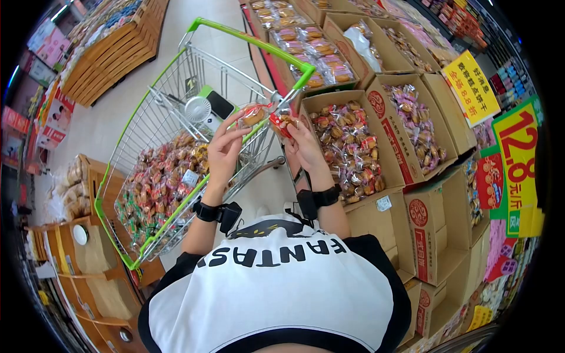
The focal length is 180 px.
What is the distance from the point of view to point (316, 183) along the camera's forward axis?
398 mm

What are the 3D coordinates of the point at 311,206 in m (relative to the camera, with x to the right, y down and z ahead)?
(0.084, 0.085, 0.386)

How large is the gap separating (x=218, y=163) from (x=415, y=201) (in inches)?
24.54

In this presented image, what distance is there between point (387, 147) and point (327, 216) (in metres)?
0.395

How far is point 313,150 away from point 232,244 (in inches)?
9.50

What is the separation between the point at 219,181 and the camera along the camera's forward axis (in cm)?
32.4

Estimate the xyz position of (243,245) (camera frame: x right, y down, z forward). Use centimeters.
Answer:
(-4.5, 11.7, 25.4)

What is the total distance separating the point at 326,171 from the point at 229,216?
0.222m

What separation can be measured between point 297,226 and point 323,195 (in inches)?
3.46

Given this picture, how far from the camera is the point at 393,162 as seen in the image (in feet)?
1.809

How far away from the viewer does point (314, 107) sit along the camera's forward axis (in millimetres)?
650

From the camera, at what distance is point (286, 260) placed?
22.3 cm

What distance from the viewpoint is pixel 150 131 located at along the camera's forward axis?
2.308 ft

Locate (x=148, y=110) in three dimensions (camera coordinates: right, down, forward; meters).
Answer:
(-0.553, -0.254, 0.629)

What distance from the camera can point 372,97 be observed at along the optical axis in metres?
0.556

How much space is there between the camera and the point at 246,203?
1286mm

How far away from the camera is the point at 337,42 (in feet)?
1.991

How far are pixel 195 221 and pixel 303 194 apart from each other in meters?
0.238
